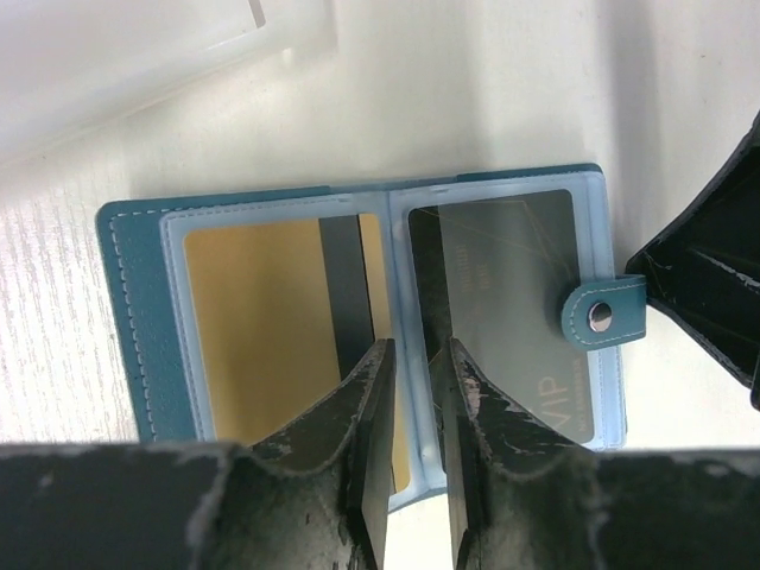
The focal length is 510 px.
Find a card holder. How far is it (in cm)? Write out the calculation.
Pixel: (260, 278)
Edge pixels: (124, 365), (643, 323)
Span in pixels = sqrt((643 - 124)**2 + (365 - 323)**2) = 521 px
Physical span ~ 16.1 cm
Depth = focal length * physical span / span in pixels = 510 * 16.1 / 521 = 15.8 cm
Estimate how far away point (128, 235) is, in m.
0.13
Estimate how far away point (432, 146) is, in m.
0.16
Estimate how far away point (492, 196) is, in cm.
16.5
